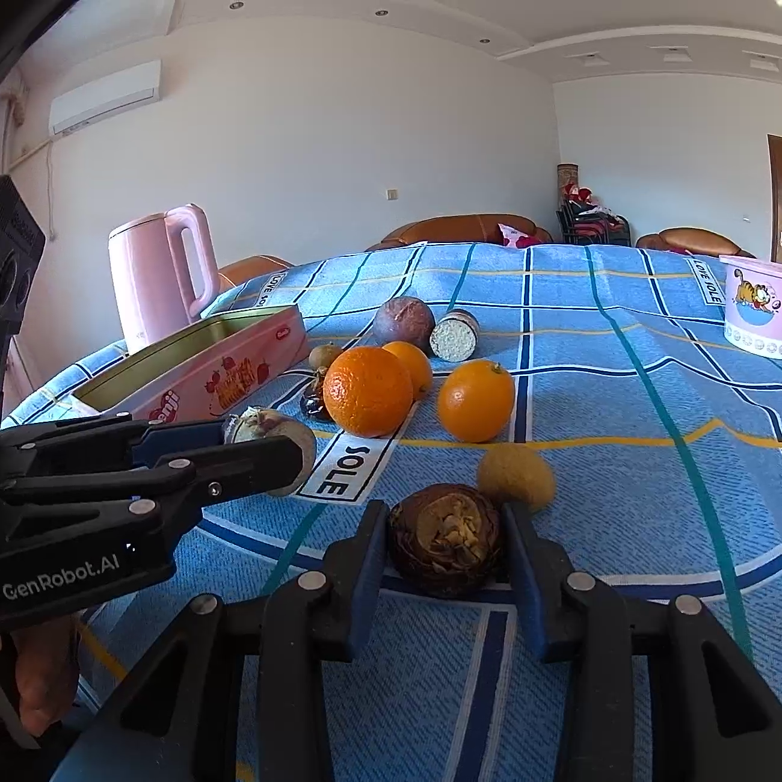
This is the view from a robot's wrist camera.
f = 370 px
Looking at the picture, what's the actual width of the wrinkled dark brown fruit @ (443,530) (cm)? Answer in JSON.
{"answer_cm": 3.3}
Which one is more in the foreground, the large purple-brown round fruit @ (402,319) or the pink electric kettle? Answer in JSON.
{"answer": "large purple-brown round fruit"}
